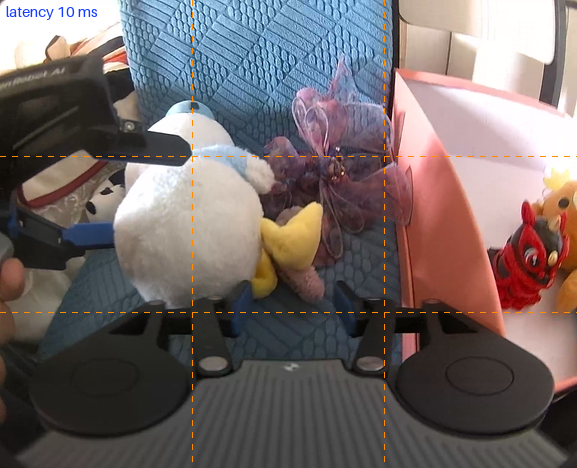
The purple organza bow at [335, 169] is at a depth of 0.229 m.
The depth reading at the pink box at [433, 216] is 0.145 m.
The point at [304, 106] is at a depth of 0.237 m.
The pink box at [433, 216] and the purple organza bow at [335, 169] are 0.106 m apart.
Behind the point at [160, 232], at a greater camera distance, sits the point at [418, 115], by 0.048 m.
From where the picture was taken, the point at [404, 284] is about 0.193 m away.
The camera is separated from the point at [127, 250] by 0.133 m.
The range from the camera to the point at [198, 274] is 0.133 m.
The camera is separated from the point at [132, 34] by 0.247 m.
